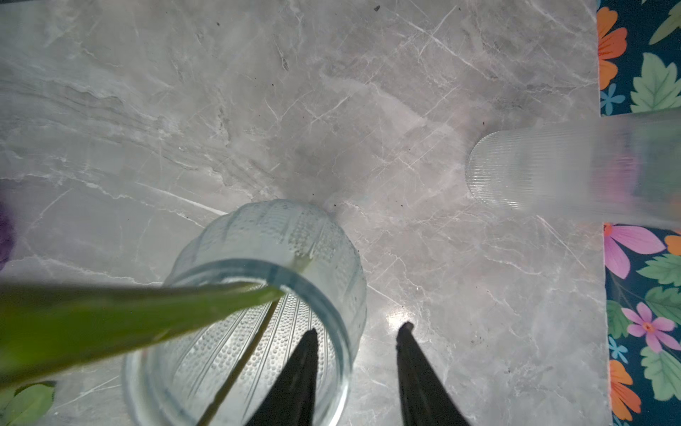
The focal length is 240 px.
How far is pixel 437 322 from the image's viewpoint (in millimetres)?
306

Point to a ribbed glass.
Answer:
(534, 173)

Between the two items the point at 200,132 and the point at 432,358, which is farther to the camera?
the point at 432,358

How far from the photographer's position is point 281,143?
26.3 cm

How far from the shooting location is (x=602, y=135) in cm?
16.1

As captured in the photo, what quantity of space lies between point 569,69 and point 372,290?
1.140ft

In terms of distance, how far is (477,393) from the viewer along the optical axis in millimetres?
324

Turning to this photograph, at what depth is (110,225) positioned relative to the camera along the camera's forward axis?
25.3cm

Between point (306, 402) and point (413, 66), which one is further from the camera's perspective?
point (413, 66)

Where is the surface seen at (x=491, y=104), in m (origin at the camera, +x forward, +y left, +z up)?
(0.284, -0.160, 0.112)

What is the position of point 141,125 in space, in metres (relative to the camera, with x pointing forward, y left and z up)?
(0.247, 0.222, 0.077)

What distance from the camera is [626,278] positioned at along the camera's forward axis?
357mm

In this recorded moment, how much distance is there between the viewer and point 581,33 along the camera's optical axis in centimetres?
28.6

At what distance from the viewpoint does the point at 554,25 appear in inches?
11.10

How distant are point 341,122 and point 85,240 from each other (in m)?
0.296

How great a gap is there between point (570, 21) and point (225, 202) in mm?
447

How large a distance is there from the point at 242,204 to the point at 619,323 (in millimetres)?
582

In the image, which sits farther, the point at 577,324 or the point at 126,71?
the point at 577,324
